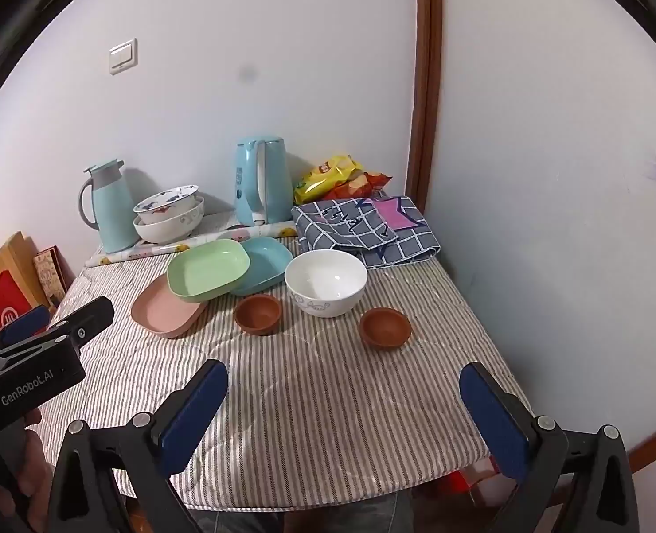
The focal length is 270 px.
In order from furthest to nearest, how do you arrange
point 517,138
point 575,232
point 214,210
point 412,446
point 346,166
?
point 214,210, point 346,166, point 517,138, point 575,232, point 412,446

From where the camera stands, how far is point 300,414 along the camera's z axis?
285mm

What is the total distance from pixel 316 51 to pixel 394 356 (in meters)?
0.705

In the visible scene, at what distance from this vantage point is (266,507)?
0.193m

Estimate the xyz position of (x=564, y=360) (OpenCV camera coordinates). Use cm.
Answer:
(39.1, 14.9, 30.3)

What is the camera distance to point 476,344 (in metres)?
0.358

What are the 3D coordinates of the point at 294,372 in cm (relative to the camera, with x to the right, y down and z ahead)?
(-4.4, 13.5, 33.0)

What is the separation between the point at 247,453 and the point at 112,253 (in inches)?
23.68

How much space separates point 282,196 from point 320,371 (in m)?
0.409

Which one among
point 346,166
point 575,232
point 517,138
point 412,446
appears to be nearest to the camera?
point 412,446

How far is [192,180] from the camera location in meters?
0.663

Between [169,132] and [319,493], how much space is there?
808mm

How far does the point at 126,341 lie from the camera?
359mm

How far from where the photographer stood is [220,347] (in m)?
0.360

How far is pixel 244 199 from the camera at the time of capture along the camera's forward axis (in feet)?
1.912

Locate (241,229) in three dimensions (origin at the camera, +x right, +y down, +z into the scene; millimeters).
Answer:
(-189, -82, 572)

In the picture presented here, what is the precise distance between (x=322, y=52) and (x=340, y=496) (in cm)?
85.0

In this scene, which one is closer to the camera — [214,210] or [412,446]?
[412,446]

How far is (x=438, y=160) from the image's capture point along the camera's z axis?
0.662 metres

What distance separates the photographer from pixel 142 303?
0.406 m

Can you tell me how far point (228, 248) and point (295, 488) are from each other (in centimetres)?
40.2

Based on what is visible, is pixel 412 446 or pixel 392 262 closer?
pixel 412 446
